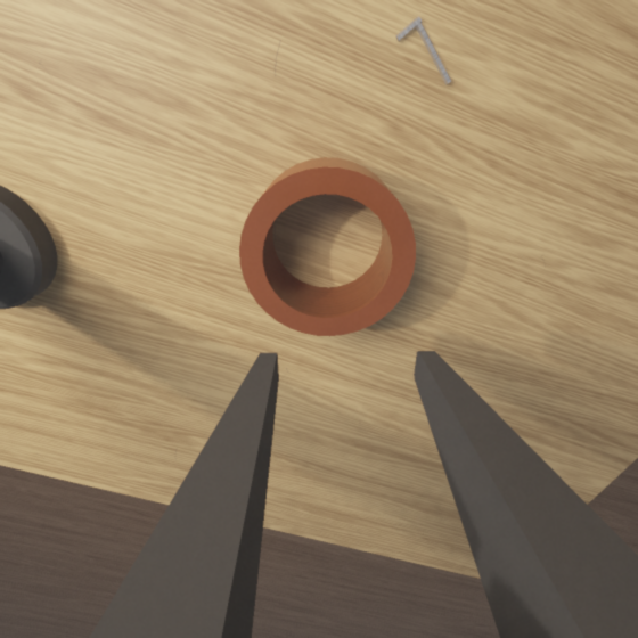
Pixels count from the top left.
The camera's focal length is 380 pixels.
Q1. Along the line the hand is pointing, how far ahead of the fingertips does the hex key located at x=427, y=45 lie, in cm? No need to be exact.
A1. 11

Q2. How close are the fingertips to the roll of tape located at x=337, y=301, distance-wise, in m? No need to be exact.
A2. 0.09

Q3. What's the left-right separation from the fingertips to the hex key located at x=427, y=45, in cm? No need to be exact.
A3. right by 5

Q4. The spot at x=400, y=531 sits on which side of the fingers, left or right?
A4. right

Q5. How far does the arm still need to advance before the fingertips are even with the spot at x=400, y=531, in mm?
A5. 118

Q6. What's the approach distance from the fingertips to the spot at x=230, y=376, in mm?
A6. 119

